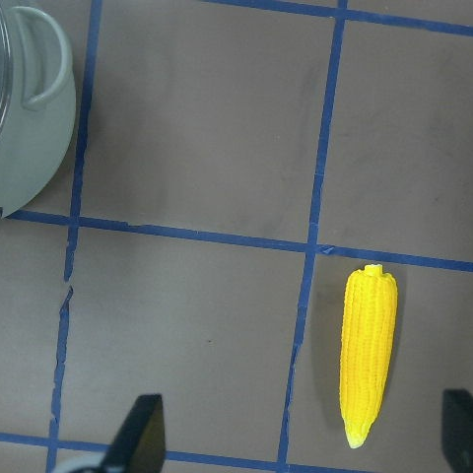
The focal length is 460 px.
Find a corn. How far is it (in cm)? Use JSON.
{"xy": [370, 356], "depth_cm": 43.7}
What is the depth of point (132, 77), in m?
0.454
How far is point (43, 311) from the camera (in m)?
0.470
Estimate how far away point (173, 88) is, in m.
0.455
